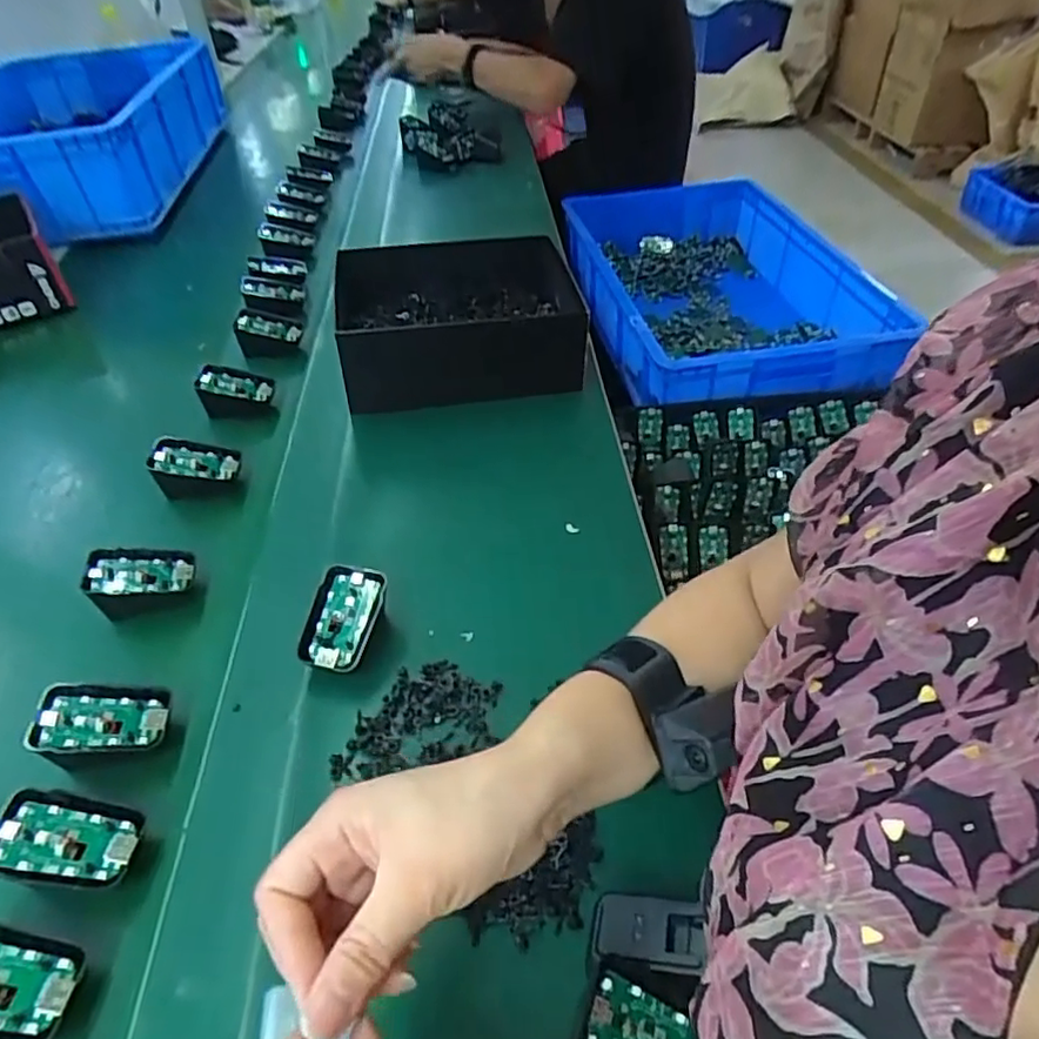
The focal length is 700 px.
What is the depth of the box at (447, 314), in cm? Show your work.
Edges: (335, 333), (587, 314)
Actual span ≈ 26.2 cm
Span in pixels = √((587 − 335)² + (333 − 314)²) = 253 px
Depth = focal length × actual span ÷ span in pixels = 700 × 26.2 ÷ 253 = 72.5 cm
